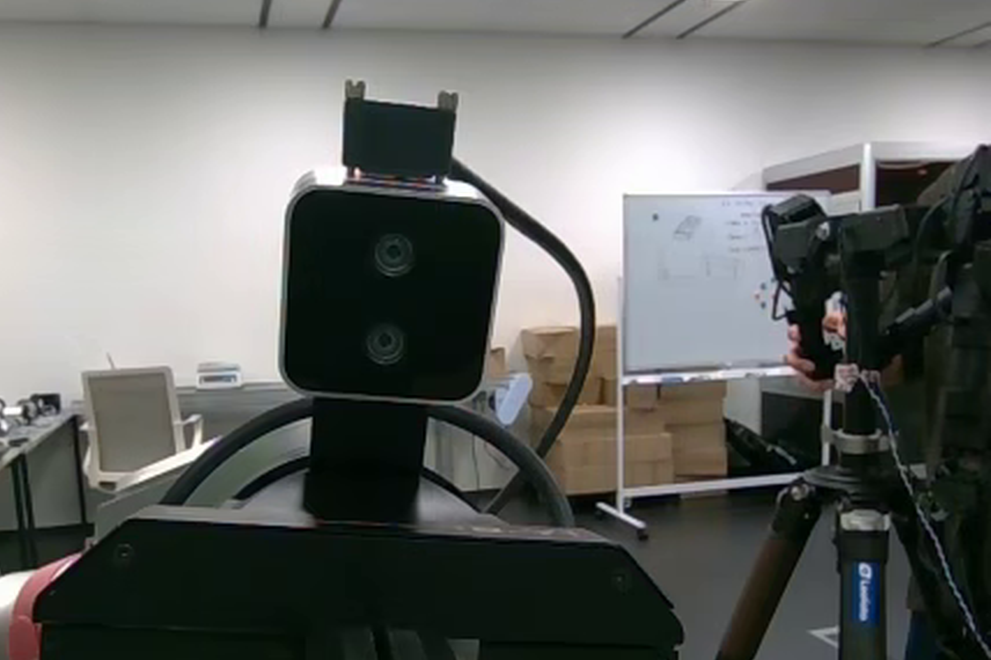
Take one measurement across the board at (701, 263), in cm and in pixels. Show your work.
True size ≈ 92.6 cm
Edge pixels: (700, 195), (704, 367)
Size in pixels = √((704 − 700)² + (367 − 195)²) = 172 px
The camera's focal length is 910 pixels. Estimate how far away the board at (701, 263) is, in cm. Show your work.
Distance = focal length × true size / size in pixels = 910 × 92.6 / 172 = 489.9 cm
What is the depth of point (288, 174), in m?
5.16
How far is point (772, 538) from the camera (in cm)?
106.1
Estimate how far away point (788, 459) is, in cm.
532.4
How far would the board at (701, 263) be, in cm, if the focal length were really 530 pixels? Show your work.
Distance = focal length × true size / size in pixels = 530 × 92.6 / 172 = 285.3 cm
